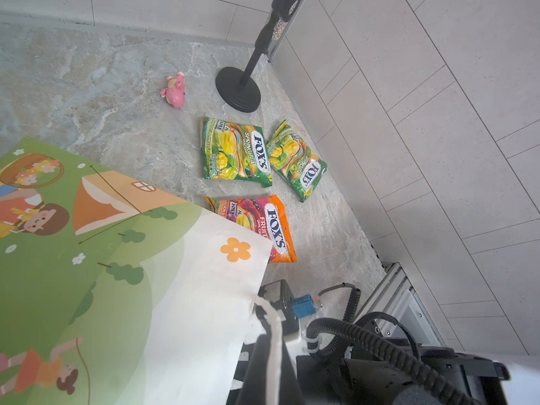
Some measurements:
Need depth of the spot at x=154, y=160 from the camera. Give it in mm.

Maybe 397 millimetres.

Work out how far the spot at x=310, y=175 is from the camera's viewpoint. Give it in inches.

22.1 inches or so.

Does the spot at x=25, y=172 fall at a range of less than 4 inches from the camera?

No.

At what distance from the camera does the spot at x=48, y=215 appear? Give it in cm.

About 14.6 centimetres from the camera.

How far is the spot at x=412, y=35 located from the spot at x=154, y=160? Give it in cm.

Somewhere around 58.3 centimetres.

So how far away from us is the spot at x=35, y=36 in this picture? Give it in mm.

Around 375 millimetres.

